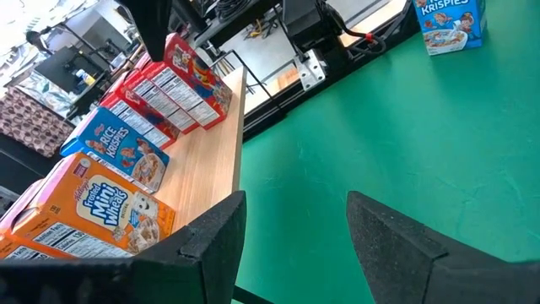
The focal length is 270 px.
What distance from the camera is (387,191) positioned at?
34.6 centimetres

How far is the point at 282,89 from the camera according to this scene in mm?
636

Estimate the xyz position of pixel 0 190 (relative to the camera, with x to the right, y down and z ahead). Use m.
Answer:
(-3.770, 0.495, 3.753)

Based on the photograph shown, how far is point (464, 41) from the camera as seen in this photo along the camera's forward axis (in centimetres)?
39.9

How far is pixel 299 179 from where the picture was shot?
45.3 centimetres

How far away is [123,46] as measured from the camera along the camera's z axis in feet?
14.342

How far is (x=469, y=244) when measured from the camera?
0.260 m

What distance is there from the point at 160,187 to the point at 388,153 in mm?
327

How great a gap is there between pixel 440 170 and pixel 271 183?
0.868 feet

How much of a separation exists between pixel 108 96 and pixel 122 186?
0.200m

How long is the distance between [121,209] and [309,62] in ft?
1.679

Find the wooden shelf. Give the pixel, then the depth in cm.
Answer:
(207, 165), 35.2 cm

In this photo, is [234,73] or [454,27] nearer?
[454,27]

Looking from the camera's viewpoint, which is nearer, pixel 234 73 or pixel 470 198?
pixel 470 198

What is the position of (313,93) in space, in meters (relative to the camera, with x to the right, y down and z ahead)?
(0.086, -0.129, 0.574)

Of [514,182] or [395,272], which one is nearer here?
[395,272]

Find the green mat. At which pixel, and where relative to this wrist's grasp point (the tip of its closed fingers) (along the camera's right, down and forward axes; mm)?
(405, 136), offset (175, -45, 269)

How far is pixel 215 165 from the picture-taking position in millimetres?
338

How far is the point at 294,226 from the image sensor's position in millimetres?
401
